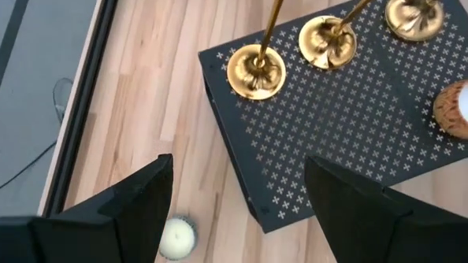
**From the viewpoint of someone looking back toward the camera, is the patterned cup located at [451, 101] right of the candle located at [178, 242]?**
no

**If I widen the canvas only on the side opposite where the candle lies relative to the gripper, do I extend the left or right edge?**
right

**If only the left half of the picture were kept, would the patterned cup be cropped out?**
yes

